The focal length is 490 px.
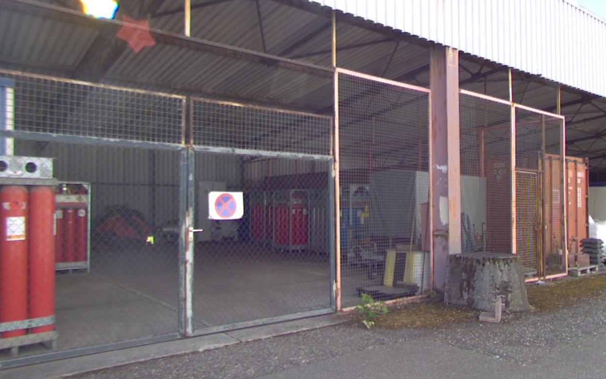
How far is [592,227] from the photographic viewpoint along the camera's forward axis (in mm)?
11949

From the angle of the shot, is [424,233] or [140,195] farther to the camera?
[140,195]

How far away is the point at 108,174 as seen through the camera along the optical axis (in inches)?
729

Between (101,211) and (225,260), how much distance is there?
737 cm

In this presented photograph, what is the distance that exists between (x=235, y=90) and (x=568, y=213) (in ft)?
31.7

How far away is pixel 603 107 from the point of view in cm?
1620

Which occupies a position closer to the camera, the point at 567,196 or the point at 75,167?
the point at 567,196

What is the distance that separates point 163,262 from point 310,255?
401 cm

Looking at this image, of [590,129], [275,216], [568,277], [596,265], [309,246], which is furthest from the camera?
[590,129]

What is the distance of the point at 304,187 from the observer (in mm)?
18092

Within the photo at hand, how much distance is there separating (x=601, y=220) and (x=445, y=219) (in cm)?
732

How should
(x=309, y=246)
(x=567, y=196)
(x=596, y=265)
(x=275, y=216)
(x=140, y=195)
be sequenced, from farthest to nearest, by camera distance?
(x=140, y=195) > (x=275, y=216) > (x=309, y=246) > (x=567, y=196) > (x=596, y=265)

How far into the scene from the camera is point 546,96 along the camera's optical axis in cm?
1704

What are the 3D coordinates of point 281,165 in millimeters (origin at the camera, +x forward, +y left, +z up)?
(22719, 961, 1081)

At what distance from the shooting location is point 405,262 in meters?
7.80

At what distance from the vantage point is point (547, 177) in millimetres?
9355

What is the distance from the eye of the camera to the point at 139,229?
17.2 meters

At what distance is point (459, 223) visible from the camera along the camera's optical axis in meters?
8.32

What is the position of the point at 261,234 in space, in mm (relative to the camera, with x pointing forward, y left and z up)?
(18335, 1507, -1603)

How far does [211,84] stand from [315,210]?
4.61m

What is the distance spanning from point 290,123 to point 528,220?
10943 millimetres

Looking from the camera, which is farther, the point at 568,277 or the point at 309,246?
the point at 309,246

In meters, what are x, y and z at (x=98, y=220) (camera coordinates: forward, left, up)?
(17.45, 6.98, -1.02)
